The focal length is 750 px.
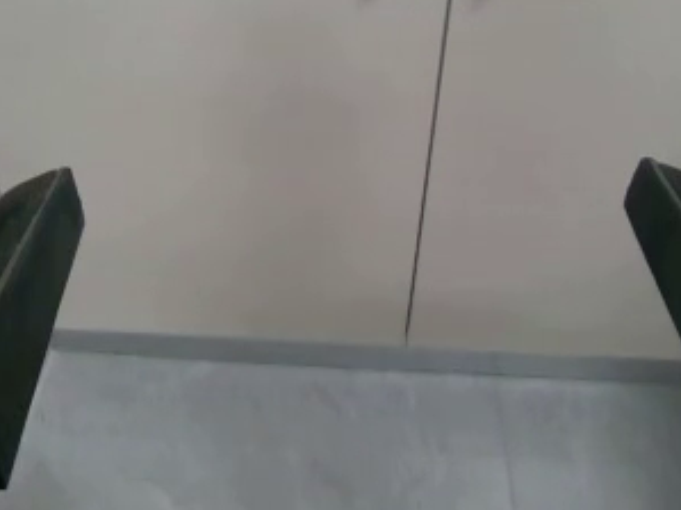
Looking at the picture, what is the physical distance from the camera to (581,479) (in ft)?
2.629

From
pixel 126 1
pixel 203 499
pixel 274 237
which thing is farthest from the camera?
pixel 203 499

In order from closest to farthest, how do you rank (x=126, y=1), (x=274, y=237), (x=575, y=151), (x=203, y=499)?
(x=126, y=1) < (x=575, y=151) < (x=274, y=237) < (x=203, y=499)

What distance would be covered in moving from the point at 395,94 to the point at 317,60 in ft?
0.216

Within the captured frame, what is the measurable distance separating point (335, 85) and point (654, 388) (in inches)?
21.80

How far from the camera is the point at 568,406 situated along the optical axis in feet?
2.807

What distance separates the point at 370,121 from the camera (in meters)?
0.589

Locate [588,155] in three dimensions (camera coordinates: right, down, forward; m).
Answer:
(0.199, -0.080, 0.603)

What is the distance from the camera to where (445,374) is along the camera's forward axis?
2.893 ft

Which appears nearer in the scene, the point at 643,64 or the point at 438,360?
the point at 643,64

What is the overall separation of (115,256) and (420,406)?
0.382 m

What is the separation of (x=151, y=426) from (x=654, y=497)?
1.787 feet

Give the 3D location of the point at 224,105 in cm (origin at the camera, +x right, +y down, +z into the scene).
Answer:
(-9.4, -11.9, 58.3)

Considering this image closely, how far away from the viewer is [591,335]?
76.2 centimetres

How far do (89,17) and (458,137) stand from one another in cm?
29.9

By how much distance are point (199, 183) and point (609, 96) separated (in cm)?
34.0

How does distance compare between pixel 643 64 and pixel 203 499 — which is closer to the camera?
pixel 643 64

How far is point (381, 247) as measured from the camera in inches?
27.10

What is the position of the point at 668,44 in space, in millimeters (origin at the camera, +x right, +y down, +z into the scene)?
(232, -150, 530)

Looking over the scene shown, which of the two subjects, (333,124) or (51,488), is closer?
(333,124)

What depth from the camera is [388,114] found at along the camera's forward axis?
1.912ft

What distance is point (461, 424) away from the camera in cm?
84.1

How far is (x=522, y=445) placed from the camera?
82.5 centimetres
